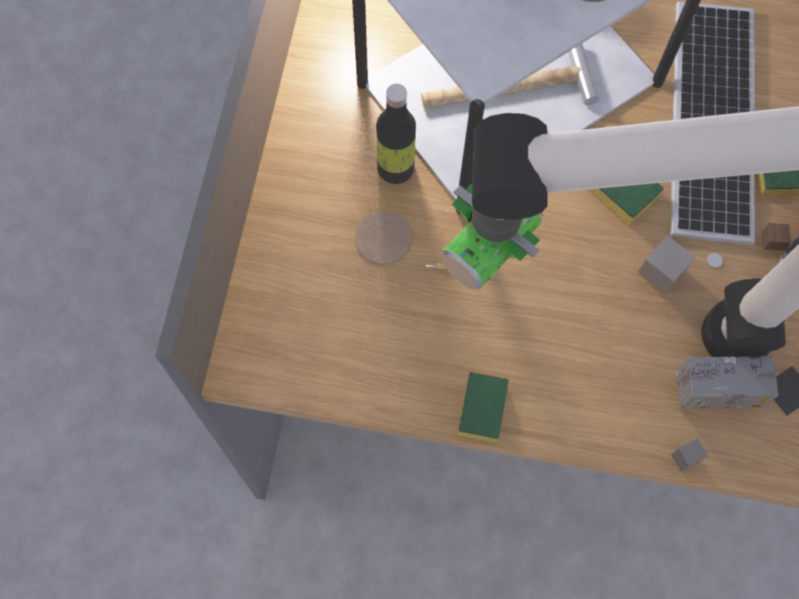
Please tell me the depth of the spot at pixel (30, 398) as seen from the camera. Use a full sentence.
Relative to the camera, the spot at pixel (30, 398) sits at a depth of 2.50 m.
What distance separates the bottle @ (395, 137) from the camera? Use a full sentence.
The depth of the bottle @ (395, 137) is 1.58 m.
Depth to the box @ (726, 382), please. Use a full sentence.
The range from the camera to the box @ (726, 382) is 1.54 m.
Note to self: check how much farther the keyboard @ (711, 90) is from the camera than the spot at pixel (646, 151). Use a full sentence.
The keyboard @ (711, 90) sits deeper in the scene than the spot at pixel (646, 151), by 0.69 m.
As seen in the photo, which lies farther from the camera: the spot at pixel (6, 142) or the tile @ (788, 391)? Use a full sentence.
Of the spot at pixel (6, 142) and the tile @ (788, 391), the one farther from the camera is the spot at pixel (6, 142).
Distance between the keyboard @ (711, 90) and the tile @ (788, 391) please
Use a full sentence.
The tile @ (788, 391) lies at a distance from the keyboard @ (711, 90) of about 0.51 m.
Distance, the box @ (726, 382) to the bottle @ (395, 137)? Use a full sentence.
Between the box @ (726, 382) and the bottle @ (395, 137), the distance is 0.60 m.
